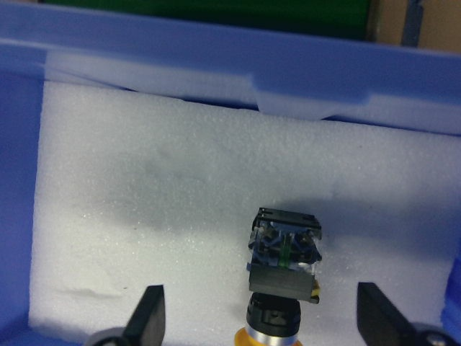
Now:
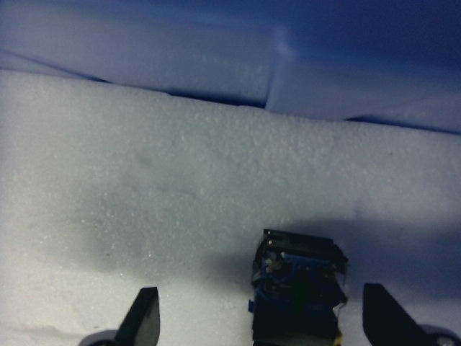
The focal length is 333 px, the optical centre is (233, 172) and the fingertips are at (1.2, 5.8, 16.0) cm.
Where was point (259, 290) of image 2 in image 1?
[254, 251]
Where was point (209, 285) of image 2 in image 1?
[216, 253]
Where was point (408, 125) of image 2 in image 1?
[374, 123]
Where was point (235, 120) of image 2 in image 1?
[236, 120]
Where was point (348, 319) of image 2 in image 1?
[323, 273]
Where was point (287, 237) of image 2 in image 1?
[277, 212]
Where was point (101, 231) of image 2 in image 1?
[130, 210]
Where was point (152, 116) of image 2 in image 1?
[170, 118]
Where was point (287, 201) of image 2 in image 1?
[278, 185]
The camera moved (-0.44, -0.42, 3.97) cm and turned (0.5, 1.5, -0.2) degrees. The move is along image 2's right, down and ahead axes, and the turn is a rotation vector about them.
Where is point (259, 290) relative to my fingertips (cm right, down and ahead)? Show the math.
Same point in image 1: (254, 251)
Lens distortion: small
Corrected for the turn = (254, 251) rotated by (-0.5, -1.5, 0.2) degrees = (245, 254)
Disparity in y = 254 − 290 = -36 px
Pixels from centre = 254 − 172 = 82 px
Depth = (focal length × move down − pixels from centre × move ahead) ÷ disparity = (333 × (-0.42) − 82 × 3.97) ÷ (-36) = (-139.86 − 325.54) ÷ (-36) = -465.4 ÷ (-36) = 12.9 cm
Right of the camera = (x − centre x) × depth ÷ focal length = (259 − 233) × 12.9 ÷ 333 = 1.0 cm
Down from the camera = (y − centre y) × depth ÷ focal length = (290 − 172) × 12.9 ÷ 333 = 4.6 cm
Offset = (right, down, depth) − fingertips = (1.0, 4.6, 12.9) − (1.2, 5.8, 16.0) = (-0.2, -1.2, -3.1) cm
Between the fingers? maybe
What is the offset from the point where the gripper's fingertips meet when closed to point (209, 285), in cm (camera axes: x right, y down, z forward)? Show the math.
Same point in image 1: (216, 253)
Lens distortion: small
Corrected for the turn = (216, 253) rotated by (-0.5, -1.5, 0.2) degrees = (207, 256)
Disparity in y = 256 − 285 = -29 px
Pixels from centre = 256 − 172 = 84 px
Depth = (focal length × move down − pixels from centre × move ahead) ÷ disparity = (333 × (-0.42) − 84 × 3.97) ÷ (-29) = (-139.86 − 333.48) ÷ (-29) = -473.34 ÷ (-29) = 16.3 cm
Right of the camera = (x − centre x) × depth ÷ focal length = (209 − 233) × 16.3 ÷ 333 = -1.2 cm
Down from the camera = (y − centre y) × depth ÷ focal length = (285 − 172) × 16.3 ÷ 333 = 5.5 cm
Offset = (right, down, depth) − fingertips = (-1.2, 5.5, 16.3) − (1.2, 5.8, 16.0) = (-2.4, -0.3, 0.3) cm
Between the fingers? maybe
